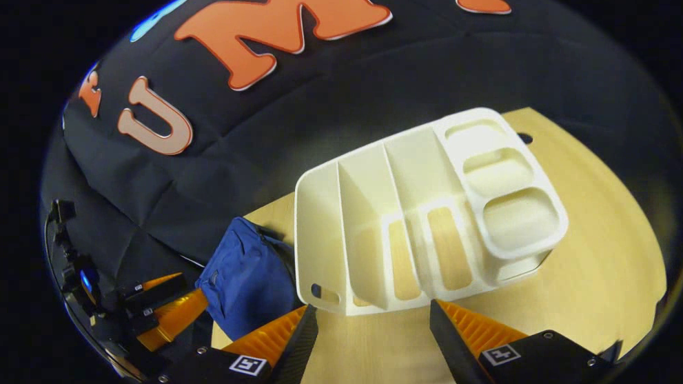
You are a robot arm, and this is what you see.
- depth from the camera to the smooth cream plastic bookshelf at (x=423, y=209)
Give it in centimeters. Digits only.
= 40.7
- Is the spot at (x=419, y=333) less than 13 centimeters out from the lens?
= Nope.
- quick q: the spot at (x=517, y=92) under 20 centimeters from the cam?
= Nope.
